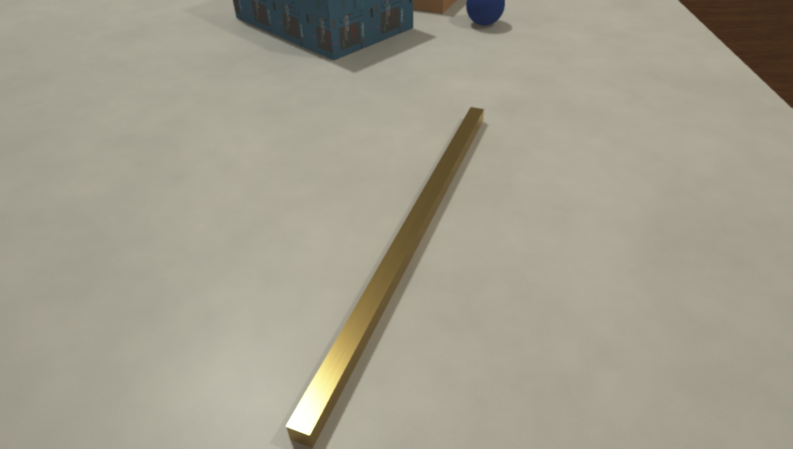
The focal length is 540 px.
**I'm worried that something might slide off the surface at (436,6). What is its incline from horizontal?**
roughly 90 degrees

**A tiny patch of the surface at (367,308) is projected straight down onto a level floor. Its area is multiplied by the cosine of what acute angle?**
roughly 0 degrees

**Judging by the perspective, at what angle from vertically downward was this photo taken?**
roughly 50 degrees

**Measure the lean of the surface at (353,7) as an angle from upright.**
roughly 0 degrees

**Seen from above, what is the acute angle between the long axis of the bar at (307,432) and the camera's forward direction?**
roughly 22 degrees

